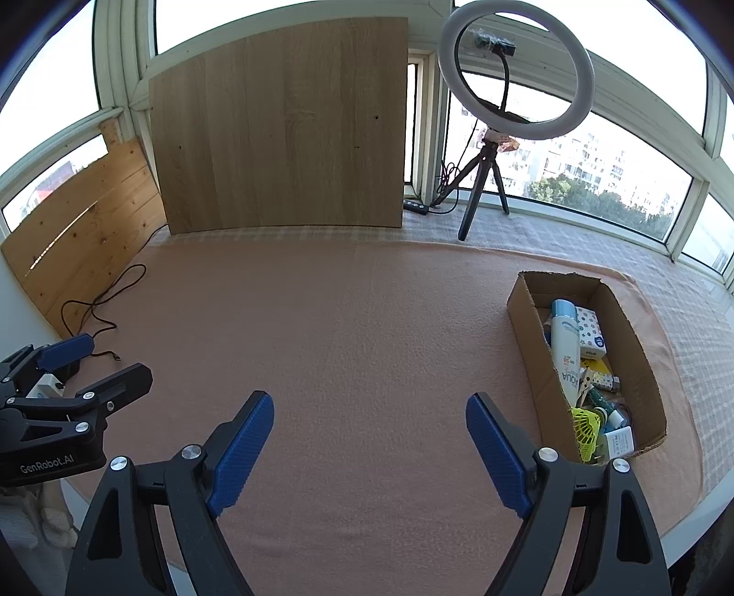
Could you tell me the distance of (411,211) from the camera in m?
0.57

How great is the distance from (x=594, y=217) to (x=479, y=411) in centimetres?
80.8

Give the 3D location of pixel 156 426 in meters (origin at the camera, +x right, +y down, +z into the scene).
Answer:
(-0.261, 0.153, 0.250)

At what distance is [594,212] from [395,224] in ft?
1.91

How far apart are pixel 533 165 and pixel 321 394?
663 mm

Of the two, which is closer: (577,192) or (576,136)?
(576,136)

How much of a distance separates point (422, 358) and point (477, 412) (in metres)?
0.23

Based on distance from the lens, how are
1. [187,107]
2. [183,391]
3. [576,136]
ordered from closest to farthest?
[183,391] → [187,107] → [576,136]

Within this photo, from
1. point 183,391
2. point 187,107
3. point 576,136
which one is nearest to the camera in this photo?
point 183,391

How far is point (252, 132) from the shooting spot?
1.425 ft

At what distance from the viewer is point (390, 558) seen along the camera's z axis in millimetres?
168

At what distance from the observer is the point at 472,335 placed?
0.34 m

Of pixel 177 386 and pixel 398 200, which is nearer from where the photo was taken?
pixel 177 386

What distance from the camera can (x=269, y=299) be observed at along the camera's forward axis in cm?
39.7

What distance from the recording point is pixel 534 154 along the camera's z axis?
0.52 meters

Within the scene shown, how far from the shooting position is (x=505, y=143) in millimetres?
434

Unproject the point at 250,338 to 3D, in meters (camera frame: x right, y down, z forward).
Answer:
(-0.152, 0.052, 0.346)

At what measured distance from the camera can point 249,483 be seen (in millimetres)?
218

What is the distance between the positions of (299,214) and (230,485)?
20.40 inches

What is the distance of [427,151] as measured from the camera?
0.51 metres

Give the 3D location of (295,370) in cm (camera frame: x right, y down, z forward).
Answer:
(-8.3, 8.3, 31.4)

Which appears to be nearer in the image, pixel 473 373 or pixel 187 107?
pixel 473 373

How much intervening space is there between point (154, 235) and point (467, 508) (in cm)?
84.2
